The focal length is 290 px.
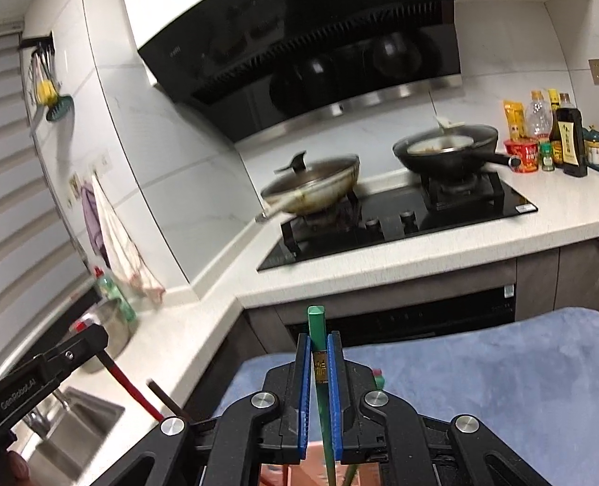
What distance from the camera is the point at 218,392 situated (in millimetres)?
579

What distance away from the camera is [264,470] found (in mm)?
228

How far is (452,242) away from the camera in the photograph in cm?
56.6

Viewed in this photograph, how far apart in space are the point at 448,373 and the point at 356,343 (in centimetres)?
39.3

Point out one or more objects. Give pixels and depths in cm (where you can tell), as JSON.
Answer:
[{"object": "green chopstick", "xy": [324, 407]}, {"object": "blue towel", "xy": [530, 402], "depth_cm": 24.2}]

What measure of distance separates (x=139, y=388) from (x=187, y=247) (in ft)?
1.40

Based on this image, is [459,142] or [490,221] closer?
[490,221]

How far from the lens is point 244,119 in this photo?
100.8 centimetres

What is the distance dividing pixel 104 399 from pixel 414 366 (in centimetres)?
67.8

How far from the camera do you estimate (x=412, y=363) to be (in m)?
0.40

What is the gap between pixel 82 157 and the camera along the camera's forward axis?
2.261 ft

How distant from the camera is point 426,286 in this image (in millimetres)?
590

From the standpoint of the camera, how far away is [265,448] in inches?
2.27

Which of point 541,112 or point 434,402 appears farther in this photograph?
point 541,112

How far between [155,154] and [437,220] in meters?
0.79

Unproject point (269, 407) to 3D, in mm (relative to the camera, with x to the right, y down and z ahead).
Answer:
(-9, 43, 69)

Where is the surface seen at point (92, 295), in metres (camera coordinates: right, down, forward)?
(-0.817, 0.179, 0.920)

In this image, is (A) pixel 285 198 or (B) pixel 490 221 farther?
(A) pixel 285 198
